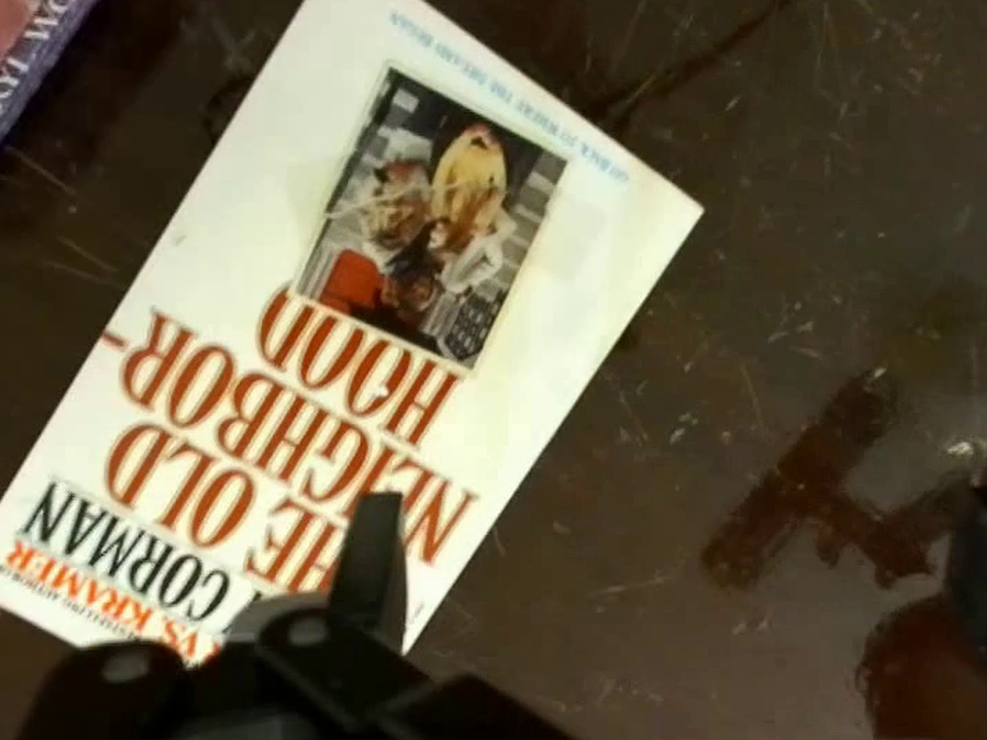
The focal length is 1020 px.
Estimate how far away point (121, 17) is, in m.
0.244
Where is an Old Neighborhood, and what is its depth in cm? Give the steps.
Pixel: (320, 309)
Edge pixels: (146, 263), (515, 488)
Size in pixels = √((515 − 146)² + (488 − 263)²) = 432 px
Actual size ≈ 11.2 cm
Depth = focal length × actual size / size in pixels = 1020 × 11.2 / 432 = 26.4 cm
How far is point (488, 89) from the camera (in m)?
0.252
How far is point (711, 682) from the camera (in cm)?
30.9
